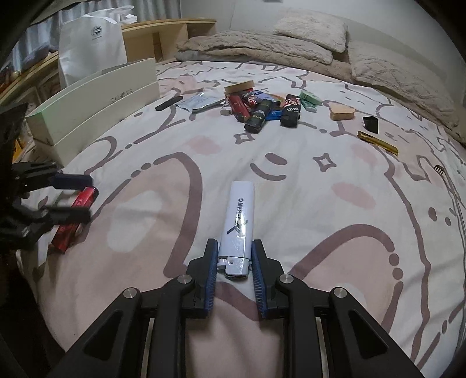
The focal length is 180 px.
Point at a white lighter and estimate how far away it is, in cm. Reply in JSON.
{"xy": [236, 236], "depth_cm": 11.7}
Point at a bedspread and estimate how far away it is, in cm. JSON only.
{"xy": [367, 221], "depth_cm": 12.2}
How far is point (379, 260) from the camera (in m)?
0.098
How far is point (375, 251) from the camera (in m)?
0.103
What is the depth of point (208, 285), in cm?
7.7
